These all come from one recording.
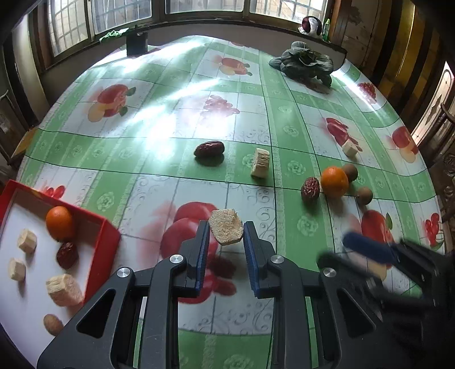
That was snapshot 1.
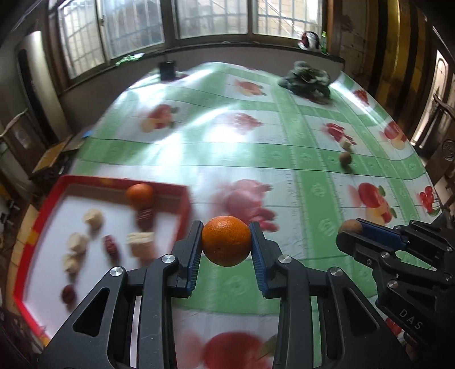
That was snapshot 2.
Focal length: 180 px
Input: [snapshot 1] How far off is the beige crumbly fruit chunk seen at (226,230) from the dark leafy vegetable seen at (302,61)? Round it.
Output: ~45 centimeters
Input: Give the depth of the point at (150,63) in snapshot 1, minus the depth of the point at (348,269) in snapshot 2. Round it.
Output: 13 centimeters
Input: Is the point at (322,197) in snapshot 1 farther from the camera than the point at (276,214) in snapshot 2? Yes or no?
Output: no
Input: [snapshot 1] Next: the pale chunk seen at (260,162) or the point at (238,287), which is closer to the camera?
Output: the point at (238,287)
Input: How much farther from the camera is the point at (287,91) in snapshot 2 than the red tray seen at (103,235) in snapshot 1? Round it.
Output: 37 centimeters
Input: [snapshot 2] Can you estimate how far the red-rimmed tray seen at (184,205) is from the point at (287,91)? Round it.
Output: ~50 centimeters
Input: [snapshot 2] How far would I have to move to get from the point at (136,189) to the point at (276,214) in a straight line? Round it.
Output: ~17 centimeters
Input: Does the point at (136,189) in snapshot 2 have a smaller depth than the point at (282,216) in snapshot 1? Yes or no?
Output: no
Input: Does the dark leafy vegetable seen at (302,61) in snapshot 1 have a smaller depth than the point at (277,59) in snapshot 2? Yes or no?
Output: yes
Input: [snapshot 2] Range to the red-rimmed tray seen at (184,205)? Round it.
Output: ~18 centimeters
